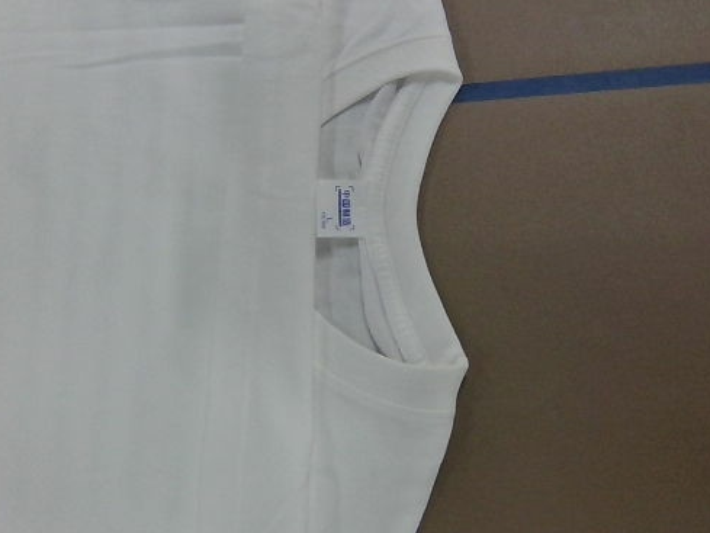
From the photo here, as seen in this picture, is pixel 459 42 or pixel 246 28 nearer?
pixel 459 42

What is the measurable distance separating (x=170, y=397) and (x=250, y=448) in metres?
0.051

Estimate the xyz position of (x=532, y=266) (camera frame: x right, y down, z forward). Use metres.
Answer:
(0.085, 0.000, 0.322)

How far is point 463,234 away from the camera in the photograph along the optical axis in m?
0.332

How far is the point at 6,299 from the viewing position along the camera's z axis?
381mm

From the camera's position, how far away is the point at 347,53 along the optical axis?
0.360 m

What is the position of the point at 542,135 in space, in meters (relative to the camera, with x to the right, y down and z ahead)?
(0.093, -0.065, 0.331)

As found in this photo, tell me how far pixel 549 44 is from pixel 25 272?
0.311 metres

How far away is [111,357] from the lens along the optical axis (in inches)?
14.19

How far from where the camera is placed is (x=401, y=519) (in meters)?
0.312

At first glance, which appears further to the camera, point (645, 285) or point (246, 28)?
point (246, 28)

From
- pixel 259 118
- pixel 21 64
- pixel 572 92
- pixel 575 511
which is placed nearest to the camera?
pixel 575 511

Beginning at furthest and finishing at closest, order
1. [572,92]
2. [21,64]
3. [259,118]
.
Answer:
[21,64] > [259,118] > [572,92]

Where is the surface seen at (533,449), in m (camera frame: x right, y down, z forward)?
(0.082, 0.084, 0.308)

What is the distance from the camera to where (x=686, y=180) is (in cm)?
31.3

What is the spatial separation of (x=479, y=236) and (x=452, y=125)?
0.060 m

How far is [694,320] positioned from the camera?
0.302 meters

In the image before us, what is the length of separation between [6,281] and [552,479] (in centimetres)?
31.1

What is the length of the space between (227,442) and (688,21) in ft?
1.010

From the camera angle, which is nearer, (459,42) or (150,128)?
(459,42)

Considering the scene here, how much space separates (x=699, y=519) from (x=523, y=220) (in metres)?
0.152

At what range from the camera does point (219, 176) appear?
36.5 cm

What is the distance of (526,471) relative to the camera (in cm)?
30.7
